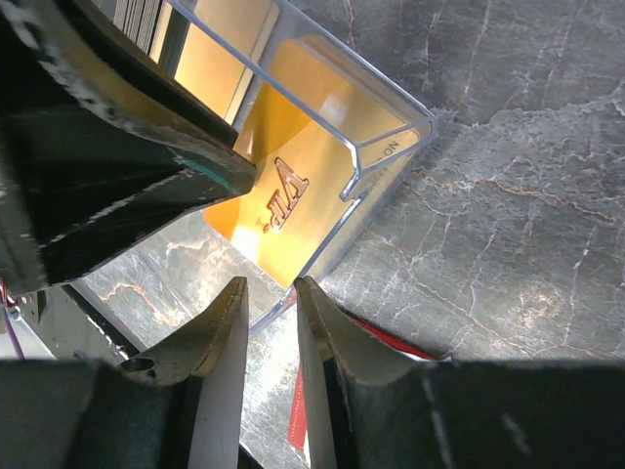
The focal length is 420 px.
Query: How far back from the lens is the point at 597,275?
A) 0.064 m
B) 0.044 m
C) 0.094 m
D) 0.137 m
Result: D)
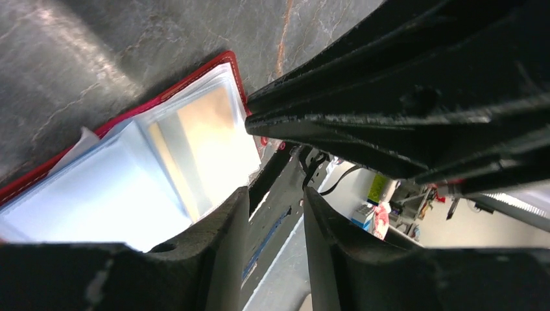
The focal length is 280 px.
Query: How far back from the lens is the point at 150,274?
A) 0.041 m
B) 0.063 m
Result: A)
